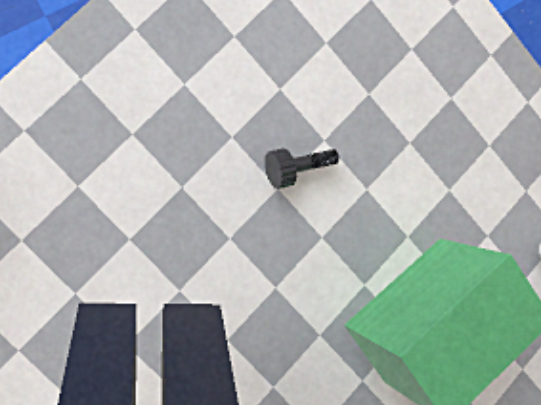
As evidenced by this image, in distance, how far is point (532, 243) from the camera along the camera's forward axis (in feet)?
0.89

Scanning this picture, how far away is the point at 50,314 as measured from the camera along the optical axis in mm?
190

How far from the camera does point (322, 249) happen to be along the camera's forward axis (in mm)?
231

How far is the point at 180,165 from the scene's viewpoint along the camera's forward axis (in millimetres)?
205

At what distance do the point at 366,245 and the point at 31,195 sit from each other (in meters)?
0.13

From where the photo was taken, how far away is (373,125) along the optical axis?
9.27 inches

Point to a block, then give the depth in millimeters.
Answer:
(450, 325), 212 millimeters

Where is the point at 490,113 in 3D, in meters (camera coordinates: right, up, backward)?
(0.090, 0.038, -0.257)

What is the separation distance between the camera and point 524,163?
0.874ft

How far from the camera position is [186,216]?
0.680 feet

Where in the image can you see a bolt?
(287, 167)

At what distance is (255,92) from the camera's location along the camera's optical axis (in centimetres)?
21.4

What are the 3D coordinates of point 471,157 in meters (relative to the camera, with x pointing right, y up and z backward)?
(0.081, 0.020, -0.255)
